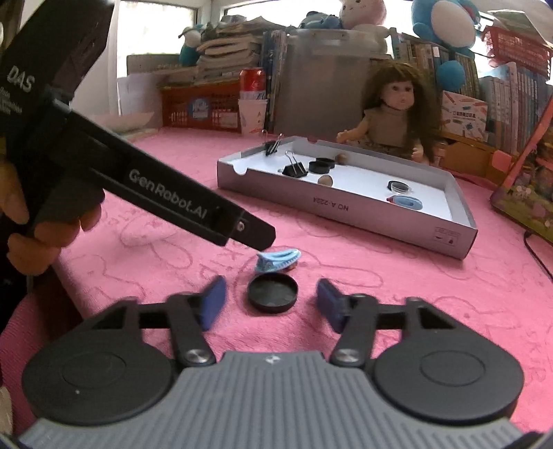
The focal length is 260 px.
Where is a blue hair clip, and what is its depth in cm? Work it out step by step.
Position in the image: (269, 262)
Opposite edges: (256, 263), (298, 258)
Apparent span = sqrt((298 - 256)**2 + (263 - 258)**2) = 42 px
Real span ~ 3.2 cm
Distance from the camera = focal length * real span / apparent span = 260 * 3.2 / 42 = 19.8 cm
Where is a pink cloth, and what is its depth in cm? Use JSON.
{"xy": [362, 261], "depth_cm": 20.3}
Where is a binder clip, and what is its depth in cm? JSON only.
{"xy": [292, 169], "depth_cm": 35.6}
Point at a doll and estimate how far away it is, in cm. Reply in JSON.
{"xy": [400, 123], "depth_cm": 44.2}
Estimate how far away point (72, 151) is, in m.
0.069
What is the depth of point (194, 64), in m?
0.697
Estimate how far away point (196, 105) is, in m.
0.738
